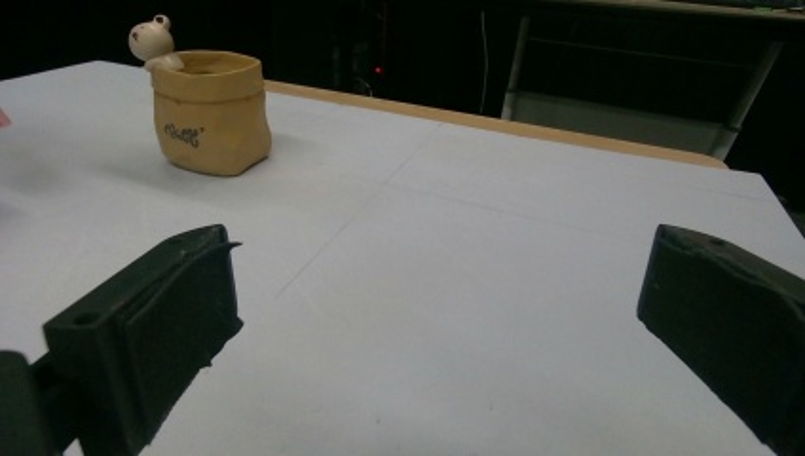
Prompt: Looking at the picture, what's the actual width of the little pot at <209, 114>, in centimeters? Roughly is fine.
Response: 8

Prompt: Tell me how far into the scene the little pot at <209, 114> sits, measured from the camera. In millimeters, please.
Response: 286

